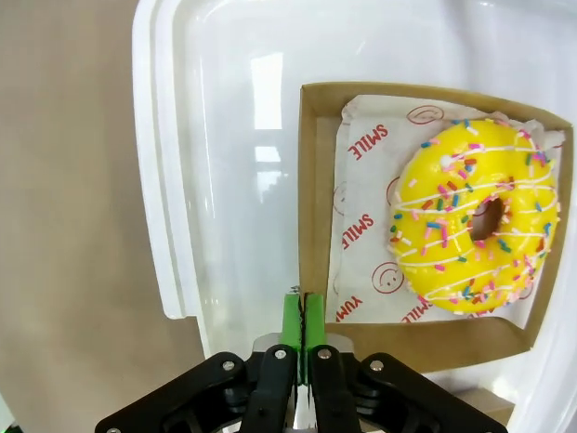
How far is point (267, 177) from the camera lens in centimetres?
15.9

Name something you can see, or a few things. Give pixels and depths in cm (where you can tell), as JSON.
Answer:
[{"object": "yellow sprinkled donut", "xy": [473, 218]}, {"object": "cardboard tray", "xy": [312, 181], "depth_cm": 15.7}]

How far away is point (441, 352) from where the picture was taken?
155 mm

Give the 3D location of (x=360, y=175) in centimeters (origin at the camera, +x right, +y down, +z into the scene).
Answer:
(3.4, -2.0, 15.9)

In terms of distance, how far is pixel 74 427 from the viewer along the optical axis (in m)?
0.216

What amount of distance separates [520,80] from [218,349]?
8.96 inches

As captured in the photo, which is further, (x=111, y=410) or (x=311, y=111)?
(x=111, y=410)

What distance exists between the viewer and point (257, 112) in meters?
0.152

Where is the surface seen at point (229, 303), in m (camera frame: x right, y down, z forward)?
(-0.031, 0.046, 0.172)

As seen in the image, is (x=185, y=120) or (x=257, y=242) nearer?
(x=185, y=120)

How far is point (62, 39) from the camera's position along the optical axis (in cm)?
14.7

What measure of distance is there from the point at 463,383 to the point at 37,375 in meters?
0.331

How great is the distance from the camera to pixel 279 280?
0.171m

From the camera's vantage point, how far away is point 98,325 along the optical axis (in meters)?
0.188

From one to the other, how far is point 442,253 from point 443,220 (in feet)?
0.048

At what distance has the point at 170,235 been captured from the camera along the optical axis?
0.490 feet

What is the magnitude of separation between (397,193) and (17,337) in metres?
0.292
